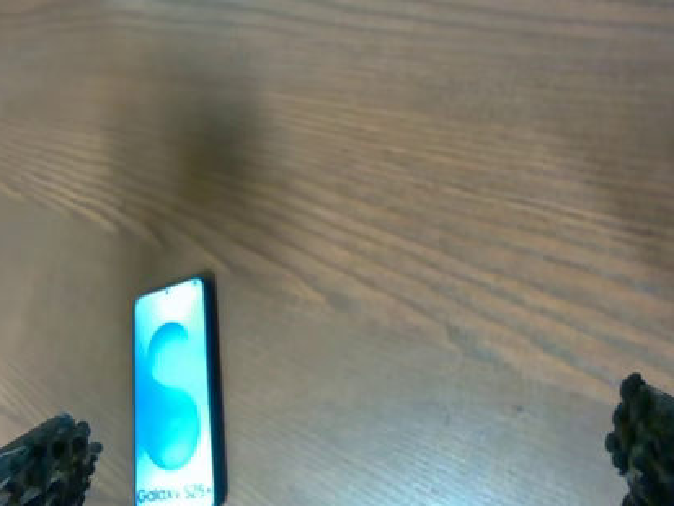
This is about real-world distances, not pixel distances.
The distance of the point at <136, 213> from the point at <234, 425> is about 20.5 cm.
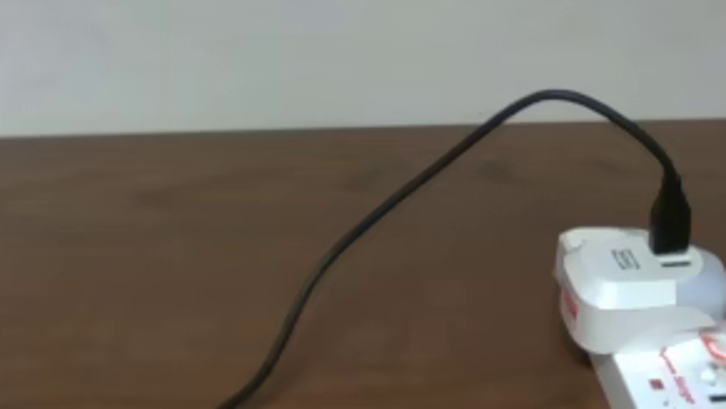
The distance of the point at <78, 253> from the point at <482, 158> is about 27.4 cm.
